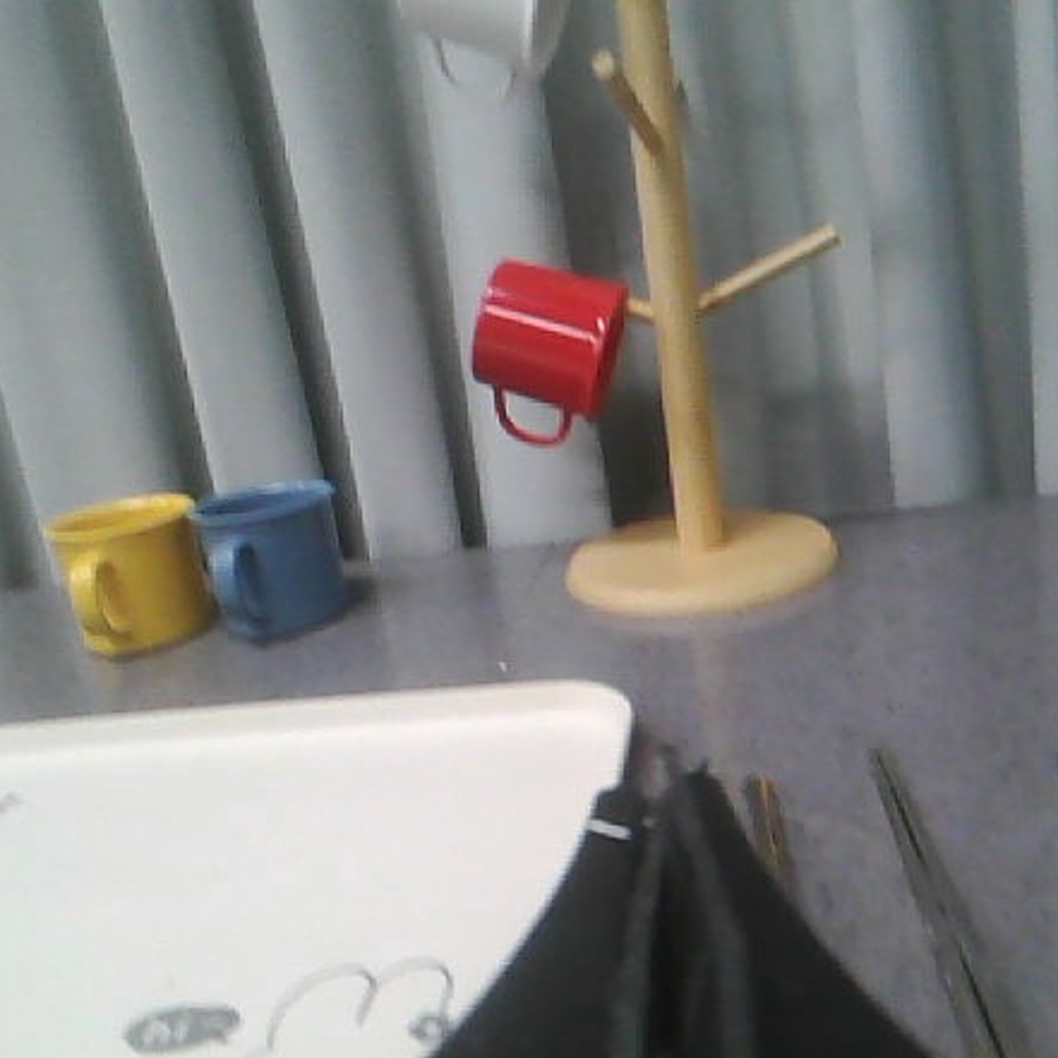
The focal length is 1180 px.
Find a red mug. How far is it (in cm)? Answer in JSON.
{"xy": [550, 325], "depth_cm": 59.4}
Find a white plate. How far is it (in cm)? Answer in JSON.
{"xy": [178, 929], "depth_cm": 36.6}
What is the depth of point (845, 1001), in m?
0.08
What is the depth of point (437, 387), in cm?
74.8
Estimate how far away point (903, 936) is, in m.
0.32
